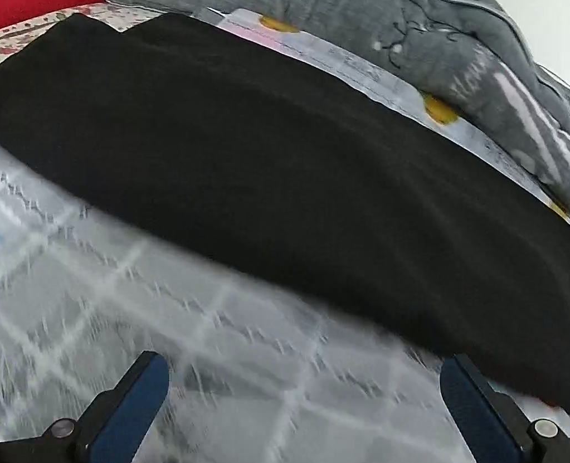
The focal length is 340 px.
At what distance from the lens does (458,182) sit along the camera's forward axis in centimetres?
29.3

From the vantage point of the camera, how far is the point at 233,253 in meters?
0.148

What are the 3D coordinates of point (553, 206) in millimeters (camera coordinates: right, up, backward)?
(397, 46, -398)

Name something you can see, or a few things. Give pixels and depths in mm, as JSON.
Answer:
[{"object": "bed", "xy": [33, 320], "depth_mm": 98}, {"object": "grey quilt", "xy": [367, 2], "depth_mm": 401}]

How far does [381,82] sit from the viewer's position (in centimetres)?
39.9

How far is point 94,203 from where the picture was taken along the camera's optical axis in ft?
0.465

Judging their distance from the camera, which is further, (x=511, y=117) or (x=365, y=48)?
(x=365, y=48)

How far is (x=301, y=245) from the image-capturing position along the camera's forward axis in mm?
156

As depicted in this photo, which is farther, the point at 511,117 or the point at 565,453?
the point at 511,117

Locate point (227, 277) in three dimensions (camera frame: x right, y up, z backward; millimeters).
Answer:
(-24, -19, -143)

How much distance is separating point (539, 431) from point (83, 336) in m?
0.142

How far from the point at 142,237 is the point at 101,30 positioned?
0.183m

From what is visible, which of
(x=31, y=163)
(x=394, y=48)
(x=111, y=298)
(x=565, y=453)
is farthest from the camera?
(x=394, y=48)

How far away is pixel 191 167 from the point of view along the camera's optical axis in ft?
0.537

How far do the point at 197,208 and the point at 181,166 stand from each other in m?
0.026

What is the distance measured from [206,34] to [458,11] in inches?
14.20

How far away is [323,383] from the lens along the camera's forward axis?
0.123 m

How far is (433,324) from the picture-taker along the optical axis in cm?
15.1
